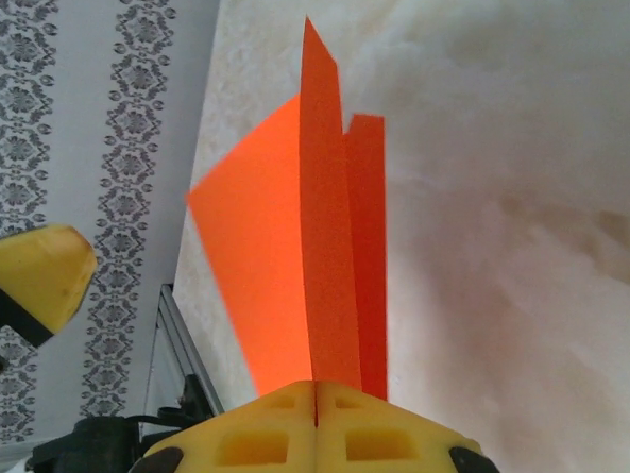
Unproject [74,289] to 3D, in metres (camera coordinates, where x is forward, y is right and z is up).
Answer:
(0.212, -0.124, -0.027)

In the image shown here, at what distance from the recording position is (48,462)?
0.344 m

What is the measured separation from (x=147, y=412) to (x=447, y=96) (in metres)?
0.720

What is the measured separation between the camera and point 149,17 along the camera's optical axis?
54.4 cm

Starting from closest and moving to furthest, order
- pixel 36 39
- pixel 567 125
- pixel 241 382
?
pixel 567 125 → pixel 241 382 → pixel 36 39

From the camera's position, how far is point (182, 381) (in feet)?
1.743

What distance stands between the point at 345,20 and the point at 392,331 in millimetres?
197

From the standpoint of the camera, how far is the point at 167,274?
0.668 m

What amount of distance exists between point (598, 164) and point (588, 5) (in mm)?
56

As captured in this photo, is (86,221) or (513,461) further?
(86,221)

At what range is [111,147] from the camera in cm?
57.2

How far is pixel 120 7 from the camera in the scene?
0.526m

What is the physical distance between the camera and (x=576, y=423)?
137 millimetres

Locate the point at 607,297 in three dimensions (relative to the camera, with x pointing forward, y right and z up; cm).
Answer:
(13.3, 9.4, -1.9)

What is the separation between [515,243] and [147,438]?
38.2 cm

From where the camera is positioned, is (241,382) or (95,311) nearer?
(241,382)

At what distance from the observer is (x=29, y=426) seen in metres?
0.642

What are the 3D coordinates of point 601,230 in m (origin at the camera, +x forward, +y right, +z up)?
(0.136, 0.093, 0.002)

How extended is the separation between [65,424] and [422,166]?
2.426 feet

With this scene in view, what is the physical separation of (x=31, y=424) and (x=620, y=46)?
2.710 ft

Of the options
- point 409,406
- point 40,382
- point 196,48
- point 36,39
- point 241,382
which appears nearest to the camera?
point 409,406

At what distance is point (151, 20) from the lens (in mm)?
546

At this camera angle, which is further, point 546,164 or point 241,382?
point 241,382
